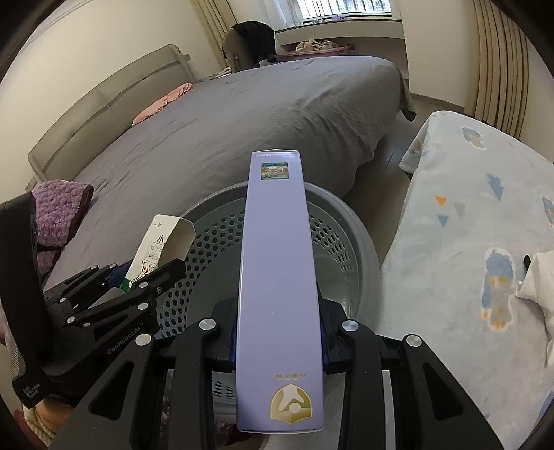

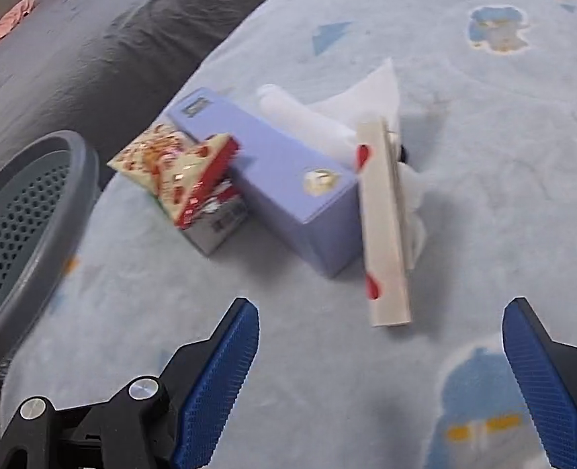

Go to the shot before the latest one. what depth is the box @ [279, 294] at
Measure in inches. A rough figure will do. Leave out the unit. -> 3
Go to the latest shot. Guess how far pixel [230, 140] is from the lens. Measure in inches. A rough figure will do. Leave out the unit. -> 7
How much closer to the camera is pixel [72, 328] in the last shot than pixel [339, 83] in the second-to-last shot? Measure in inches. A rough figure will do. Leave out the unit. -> 9
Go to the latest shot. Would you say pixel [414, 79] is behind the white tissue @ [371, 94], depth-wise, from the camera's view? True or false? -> true
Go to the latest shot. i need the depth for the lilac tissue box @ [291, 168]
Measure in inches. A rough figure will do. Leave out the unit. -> 7
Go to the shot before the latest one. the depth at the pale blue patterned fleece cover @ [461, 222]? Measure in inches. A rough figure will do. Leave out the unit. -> 7
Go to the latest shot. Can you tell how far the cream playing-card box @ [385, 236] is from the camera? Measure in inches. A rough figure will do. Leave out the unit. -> 6
